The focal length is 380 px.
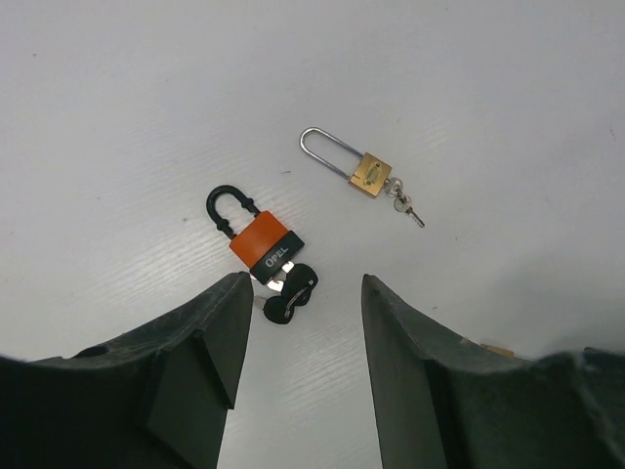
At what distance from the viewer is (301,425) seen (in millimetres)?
306

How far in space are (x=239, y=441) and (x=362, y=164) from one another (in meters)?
0.242

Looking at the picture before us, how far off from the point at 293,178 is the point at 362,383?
178 mm

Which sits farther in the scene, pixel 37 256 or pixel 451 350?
pixel 37 256

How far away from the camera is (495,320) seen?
328mm

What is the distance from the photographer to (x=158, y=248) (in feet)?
0.989

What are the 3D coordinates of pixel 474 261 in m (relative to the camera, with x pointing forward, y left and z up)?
(0.329, -0.136, -0.020)

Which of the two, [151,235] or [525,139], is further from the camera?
[525,139]

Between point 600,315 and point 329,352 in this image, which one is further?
point 600,315

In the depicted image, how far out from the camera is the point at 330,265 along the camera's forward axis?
31.6cm

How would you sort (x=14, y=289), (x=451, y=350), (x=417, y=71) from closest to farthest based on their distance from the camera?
(x=451, y=350) → (x=14, y=289) → (x=417, y=71)

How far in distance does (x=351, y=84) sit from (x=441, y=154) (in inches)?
3.90

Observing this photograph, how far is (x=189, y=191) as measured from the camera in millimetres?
306

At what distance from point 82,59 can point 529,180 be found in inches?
15.40

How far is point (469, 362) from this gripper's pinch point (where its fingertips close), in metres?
0.090

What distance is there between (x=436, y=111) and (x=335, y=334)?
210 millimetres

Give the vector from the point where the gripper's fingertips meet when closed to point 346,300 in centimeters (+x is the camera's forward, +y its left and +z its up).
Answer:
(16.6, -2.9, -3.5)

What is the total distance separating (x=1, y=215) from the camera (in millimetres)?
290

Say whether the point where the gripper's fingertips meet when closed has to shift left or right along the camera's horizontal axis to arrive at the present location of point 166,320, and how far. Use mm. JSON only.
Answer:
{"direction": "left", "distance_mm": 32}

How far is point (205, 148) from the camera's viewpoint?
310mm

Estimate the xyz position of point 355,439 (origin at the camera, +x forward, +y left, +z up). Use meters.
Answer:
(0.310, -0.032, -0.164)

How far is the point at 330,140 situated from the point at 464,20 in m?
0.169

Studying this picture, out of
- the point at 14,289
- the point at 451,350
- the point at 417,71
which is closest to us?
the point at 451,350

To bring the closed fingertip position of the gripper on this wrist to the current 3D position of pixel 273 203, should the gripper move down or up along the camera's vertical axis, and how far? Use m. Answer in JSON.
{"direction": "up", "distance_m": 0.044}

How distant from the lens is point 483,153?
0.336 meters

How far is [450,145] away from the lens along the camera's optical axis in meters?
0.333

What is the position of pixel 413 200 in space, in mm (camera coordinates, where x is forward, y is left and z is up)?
(326, -83, 32)
